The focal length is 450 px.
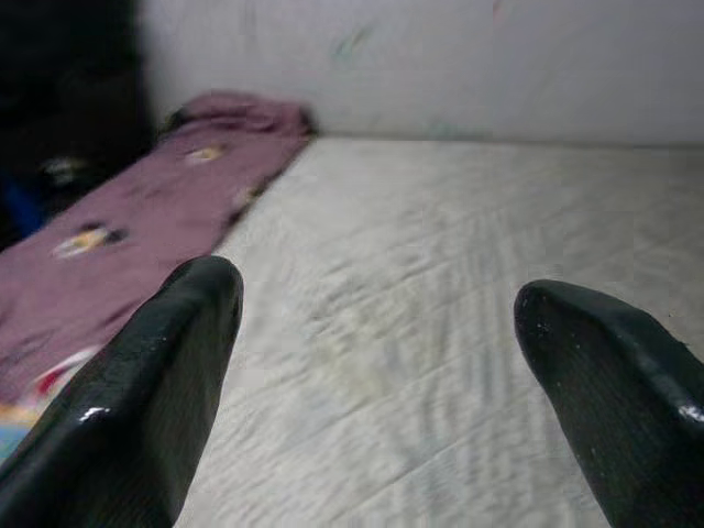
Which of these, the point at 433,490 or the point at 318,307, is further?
the point at 318,307

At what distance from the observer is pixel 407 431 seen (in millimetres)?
533

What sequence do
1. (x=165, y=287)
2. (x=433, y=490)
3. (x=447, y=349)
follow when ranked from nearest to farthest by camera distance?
(x=165, y=287) → (x=433, y=490) → (x=447, y=349)

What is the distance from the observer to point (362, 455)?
508 millimetres

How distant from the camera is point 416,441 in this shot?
522 millimetres

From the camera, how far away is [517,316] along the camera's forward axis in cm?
10.3

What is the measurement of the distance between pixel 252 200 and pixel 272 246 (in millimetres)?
225

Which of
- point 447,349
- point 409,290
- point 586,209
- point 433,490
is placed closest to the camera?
point 433,490

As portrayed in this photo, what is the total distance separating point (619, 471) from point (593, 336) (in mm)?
21

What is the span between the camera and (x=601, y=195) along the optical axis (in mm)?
1050

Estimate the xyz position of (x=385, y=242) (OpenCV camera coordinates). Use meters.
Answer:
(0.060, -0.045, 0.898)

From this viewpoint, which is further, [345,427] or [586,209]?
[586,209]

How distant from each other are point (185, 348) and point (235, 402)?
554 millimetres

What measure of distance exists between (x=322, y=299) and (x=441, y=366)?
0.772ft

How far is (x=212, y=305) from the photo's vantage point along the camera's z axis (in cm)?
8.1

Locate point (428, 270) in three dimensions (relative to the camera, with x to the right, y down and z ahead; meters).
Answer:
(0.133, 0.009, 0.815)

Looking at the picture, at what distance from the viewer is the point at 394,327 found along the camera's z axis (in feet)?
2.266

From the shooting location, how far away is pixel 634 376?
0.212 feet

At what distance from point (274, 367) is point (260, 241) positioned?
361 mm

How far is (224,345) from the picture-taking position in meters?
0.092

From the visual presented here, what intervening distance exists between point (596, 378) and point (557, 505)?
1.553ft

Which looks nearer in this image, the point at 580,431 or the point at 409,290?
the point at 580,431

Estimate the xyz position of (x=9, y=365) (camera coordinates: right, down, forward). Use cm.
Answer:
(-48.3, 14.0, 62.2)
